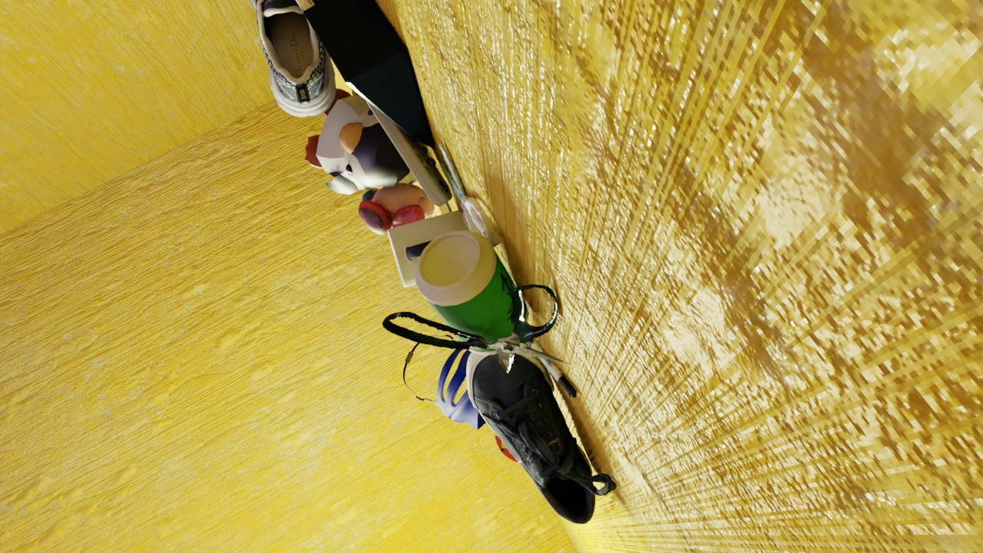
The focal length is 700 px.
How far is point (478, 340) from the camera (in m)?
0.698
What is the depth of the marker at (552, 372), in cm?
84.3
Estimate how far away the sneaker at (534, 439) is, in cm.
89.1
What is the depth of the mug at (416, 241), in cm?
90.0
